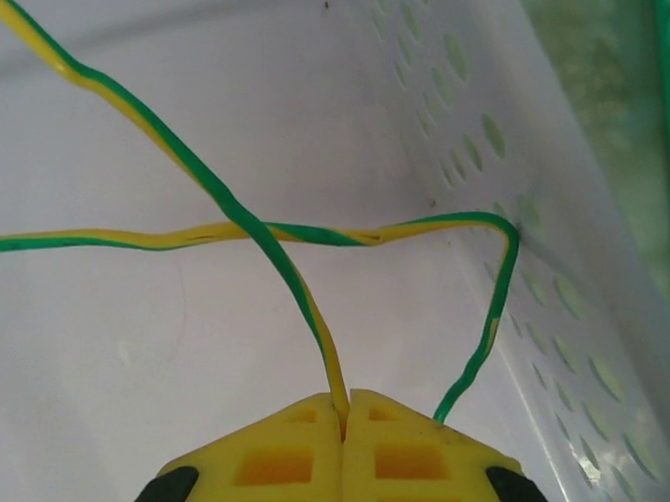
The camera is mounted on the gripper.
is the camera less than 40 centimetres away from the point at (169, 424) yes
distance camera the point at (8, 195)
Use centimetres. about 15.8 centimetres
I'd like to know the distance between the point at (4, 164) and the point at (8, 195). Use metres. about 0.011 metres
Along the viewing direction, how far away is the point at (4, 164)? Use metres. about 0.158 metres
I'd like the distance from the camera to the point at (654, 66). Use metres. about 0.129 metres
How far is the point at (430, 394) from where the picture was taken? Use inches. about 5.7 inches
